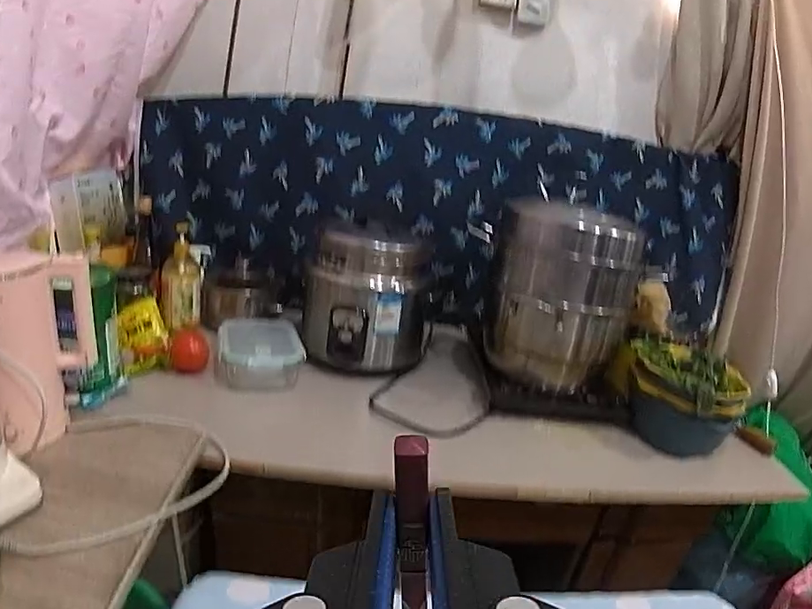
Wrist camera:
- Once the image is turned upside down by a half-turn rotation, is the rice cooker on the left or right of the pink kettle?
1) left 2) right
- 1
- As the camera sees it, on which side, left or right, is the pink kettle free to be touched without a sideways swipe also catching the rice cooker?
1) right 2) left
- 2
- If only the left half of the picture were blacked out, would the steamer pot at (565, 301) be mostly blacked out too?
1) yes 2) no
- 2
